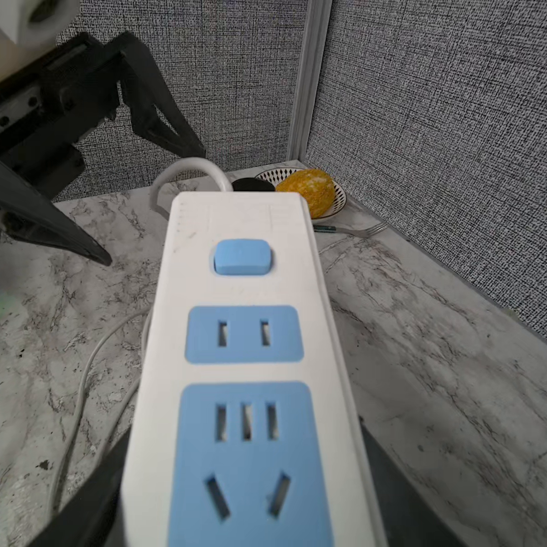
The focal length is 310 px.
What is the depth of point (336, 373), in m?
0.093
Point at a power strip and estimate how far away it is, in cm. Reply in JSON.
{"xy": [248, 464], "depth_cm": 7.6}
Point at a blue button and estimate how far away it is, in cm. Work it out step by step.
Pixel: (242, 257)
Edges: (214, 257), (271, 257)
Size in pixels = 271 − 214 = 57 px
Actual size ≈ 2.1 cm
Depth = focal length × actual size / size in pixels = 310 × 2.1 / 57 = 11.4 cm
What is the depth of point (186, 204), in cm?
13.3
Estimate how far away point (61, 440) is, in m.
0.326
